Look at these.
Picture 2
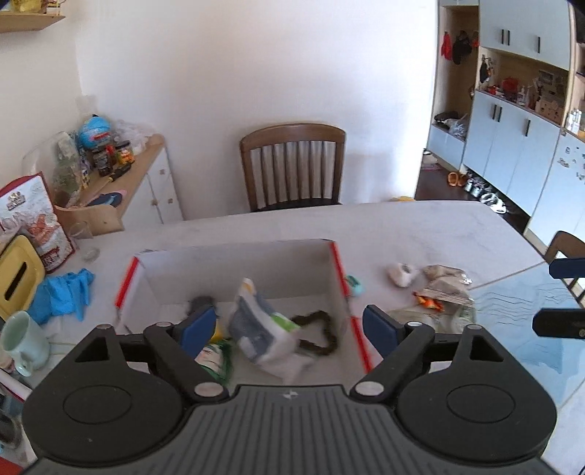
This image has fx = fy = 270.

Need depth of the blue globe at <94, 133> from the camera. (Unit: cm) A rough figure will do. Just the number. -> 80
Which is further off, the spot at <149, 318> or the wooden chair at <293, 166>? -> wooden chair at <293, 166>
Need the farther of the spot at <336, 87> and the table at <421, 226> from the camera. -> spot at <336, 87>
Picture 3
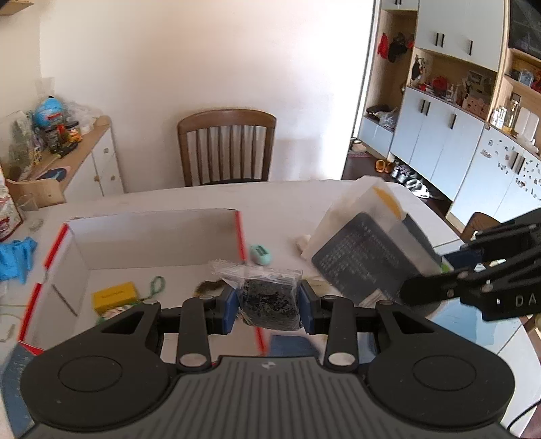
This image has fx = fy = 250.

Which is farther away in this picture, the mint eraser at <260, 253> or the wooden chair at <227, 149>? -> wooden chair
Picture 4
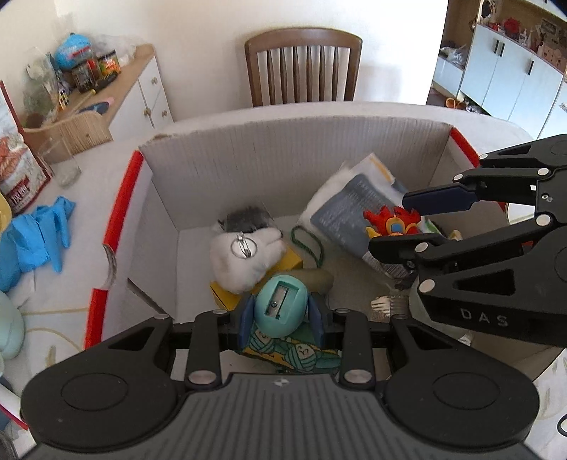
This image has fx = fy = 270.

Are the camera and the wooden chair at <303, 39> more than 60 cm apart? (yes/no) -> yes
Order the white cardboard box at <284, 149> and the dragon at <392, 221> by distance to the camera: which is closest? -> dragon
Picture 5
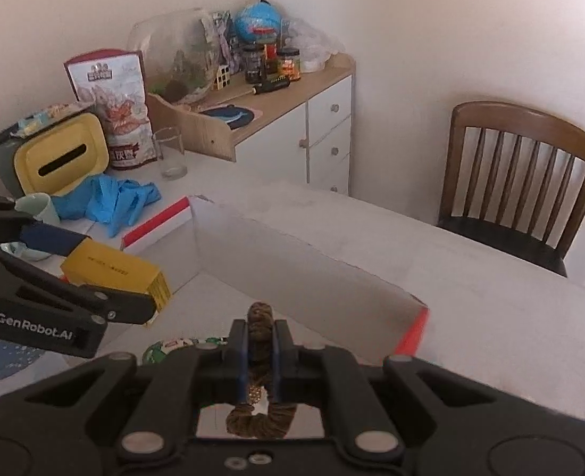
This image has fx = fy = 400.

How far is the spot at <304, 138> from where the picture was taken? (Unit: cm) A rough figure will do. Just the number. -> 96
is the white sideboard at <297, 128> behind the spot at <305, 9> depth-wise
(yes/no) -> no
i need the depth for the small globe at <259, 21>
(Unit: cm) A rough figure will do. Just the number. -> 103
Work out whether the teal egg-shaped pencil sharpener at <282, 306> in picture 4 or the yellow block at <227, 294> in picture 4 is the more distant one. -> yellow block
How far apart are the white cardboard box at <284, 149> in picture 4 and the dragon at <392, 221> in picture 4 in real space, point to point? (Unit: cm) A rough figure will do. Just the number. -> 10
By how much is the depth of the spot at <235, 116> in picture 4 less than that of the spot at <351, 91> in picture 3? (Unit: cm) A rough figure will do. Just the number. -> 79
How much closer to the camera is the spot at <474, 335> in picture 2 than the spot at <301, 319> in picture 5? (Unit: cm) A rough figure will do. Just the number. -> 33
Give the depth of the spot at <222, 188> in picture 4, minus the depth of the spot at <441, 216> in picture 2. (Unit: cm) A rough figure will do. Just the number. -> -35
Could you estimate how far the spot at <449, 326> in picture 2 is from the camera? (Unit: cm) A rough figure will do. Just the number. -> 35
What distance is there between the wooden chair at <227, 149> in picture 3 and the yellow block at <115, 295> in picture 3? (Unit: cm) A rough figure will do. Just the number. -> 98
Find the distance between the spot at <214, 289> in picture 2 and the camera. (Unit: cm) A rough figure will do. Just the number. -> 40
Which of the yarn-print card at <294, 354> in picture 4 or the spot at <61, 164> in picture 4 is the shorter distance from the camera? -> yarn-print card at <294, 354> in picture 4
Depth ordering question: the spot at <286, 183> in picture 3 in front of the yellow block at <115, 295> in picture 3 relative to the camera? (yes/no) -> no
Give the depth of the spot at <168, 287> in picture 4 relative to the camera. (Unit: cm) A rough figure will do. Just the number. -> 21
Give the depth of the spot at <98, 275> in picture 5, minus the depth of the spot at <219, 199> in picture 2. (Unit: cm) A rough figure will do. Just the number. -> -104
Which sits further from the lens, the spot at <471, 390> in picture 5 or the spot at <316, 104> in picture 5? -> spot at <316, 104> in picture 5
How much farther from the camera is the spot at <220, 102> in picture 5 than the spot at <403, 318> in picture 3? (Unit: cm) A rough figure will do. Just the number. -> 80
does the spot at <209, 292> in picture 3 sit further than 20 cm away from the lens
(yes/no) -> yes
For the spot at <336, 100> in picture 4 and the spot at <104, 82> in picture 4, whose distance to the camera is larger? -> spot at <336, 100> in picture 4
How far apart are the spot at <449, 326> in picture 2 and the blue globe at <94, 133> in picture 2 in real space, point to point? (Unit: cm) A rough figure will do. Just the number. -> 122
